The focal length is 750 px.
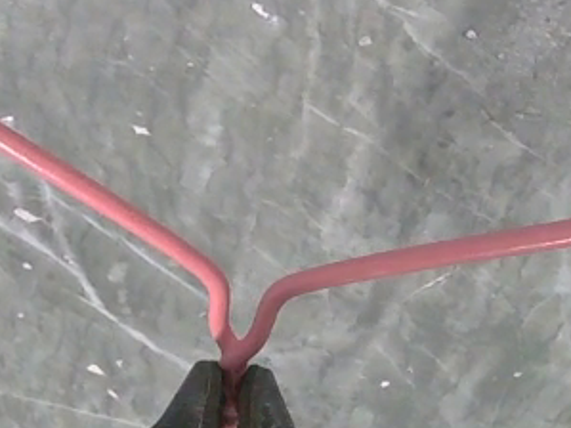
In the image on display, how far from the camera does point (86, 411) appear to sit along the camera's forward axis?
0.28 metres

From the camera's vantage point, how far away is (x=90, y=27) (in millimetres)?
189

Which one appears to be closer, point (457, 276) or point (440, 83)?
point (440, 83)

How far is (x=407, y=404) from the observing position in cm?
26.2

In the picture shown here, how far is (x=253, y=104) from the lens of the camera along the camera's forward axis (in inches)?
7.81

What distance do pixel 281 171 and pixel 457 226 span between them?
0.05m

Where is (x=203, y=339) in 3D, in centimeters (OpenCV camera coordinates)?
(-2.8, 4.2, 25.0)

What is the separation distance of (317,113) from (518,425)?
0.470ft

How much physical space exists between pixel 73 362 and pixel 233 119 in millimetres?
115

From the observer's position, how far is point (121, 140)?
8.14 inches

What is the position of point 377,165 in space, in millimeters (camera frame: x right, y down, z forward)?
(25, -13, 207)

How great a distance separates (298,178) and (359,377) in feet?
0.27

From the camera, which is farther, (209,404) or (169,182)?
(169,182)

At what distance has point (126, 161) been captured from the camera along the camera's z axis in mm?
211

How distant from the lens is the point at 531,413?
261 mm

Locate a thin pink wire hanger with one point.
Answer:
[4, 134]

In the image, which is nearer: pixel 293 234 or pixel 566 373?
pixel 293 234

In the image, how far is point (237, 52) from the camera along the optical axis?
191 millimetres
